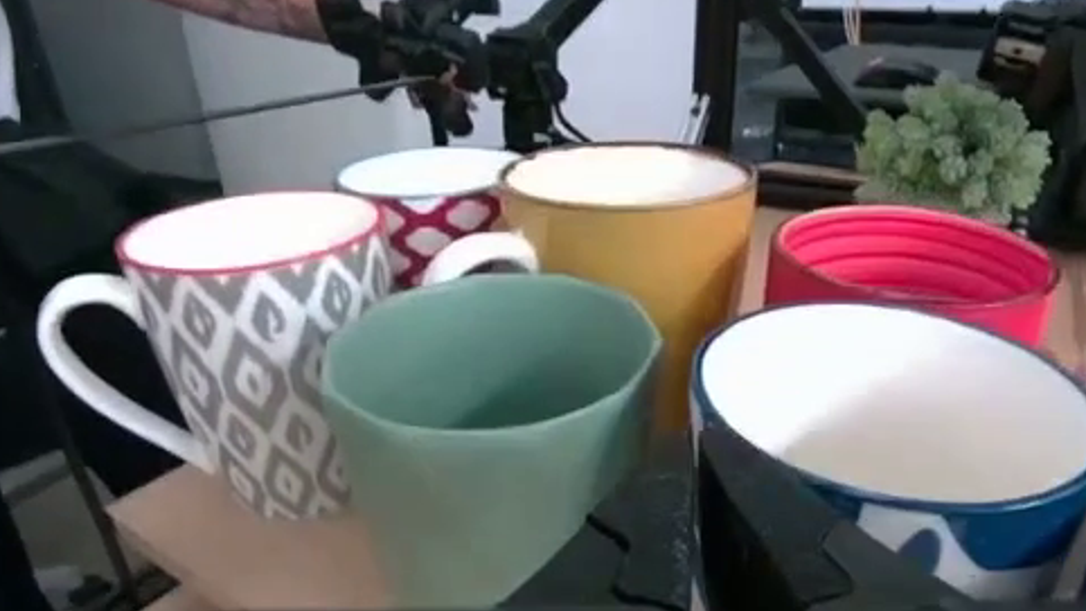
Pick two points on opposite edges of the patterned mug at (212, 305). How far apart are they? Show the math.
Real size ~ 9.5 cm
Edges: (182, 457), (234, 196)
Apparent size = sqrt((234 - 182)**2 + (457 - 196)**2) = 266 px
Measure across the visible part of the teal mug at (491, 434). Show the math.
Real size ~ 7.6 cm
Edges: (349, 480), (652, 384)
Apparent size = sqrt((652 - 349)**2 + (480 - 384)**2) = 318 px
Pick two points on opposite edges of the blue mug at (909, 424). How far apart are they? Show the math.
Real size ~ 8.0 cm
Edges: (724, 327), (1083, 516)
Apparent size = sqrt((1083 - 724)**2 + (516 - 327)**2) = 406 px
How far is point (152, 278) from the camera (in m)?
0.215
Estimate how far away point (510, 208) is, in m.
0.237
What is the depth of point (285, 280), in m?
0.219
